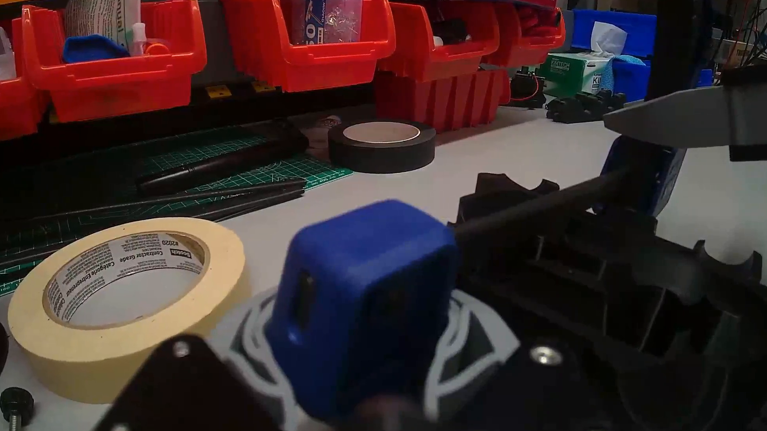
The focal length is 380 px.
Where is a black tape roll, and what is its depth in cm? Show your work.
Pixel: (372, 145)
Opposite edges: (329, 146), (434, 146)
Size in the image = 434 − 329 = 105 px
Actual size ≈ 10.1 cm
Depth = focal length × actual size / size in the image = 380 × 10.1 / 105 = 36.6 cm
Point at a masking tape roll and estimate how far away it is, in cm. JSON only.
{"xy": [85, 349], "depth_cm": 12.8}
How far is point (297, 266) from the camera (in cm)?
7.8
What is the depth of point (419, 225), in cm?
8.4
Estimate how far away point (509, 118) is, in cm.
53.5
